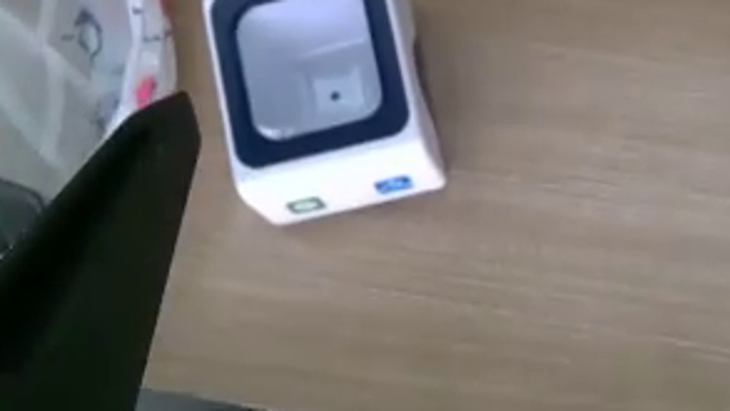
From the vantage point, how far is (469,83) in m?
0.425

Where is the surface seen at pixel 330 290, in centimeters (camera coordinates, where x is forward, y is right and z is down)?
(41.9, -1.6, 4.2)

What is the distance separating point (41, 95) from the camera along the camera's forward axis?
47.8 centimetres

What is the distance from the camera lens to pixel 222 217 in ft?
1.451

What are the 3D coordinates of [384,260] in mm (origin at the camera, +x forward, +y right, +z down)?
(415, 11, 27)

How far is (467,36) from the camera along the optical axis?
431 millimetres

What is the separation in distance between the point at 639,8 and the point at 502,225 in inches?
5.38

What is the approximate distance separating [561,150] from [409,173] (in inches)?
3.17

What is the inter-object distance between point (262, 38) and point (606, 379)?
228 millimetres

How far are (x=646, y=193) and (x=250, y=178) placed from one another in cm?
19.1

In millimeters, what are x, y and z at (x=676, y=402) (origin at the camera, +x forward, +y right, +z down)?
(367, 144, 91)

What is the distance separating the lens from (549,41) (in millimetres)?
419

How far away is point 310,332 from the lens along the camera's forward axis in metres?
0.417

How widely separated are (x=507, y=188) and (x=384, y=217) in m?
0.064

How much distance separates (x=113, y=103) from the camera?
0.466m

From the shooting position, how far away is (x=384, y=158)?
1.224 feet

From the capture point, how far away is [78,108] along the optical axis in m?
0.473

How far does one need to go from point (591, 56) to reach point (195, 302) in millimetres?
243
